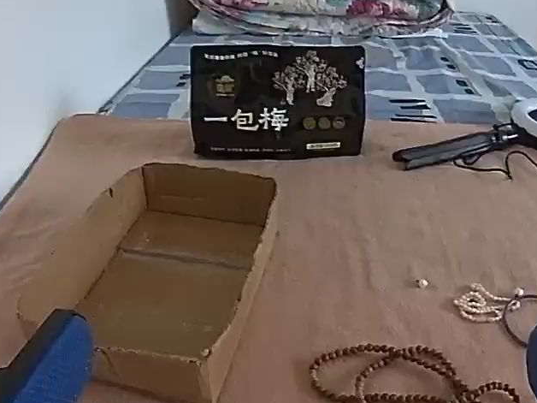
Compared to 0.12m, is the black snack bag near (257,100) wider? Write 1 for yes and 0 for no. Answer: 1
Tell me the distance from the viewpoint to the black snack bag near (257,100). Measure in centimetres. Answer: 69.9cm.
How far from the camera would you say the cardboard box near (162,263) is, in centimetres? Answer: 51.5cm.
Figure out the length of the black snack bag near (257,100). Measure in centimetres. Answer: 23.5cm.
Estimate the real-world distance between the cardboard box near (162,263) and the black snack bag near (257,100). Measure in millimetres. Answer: 273mm.
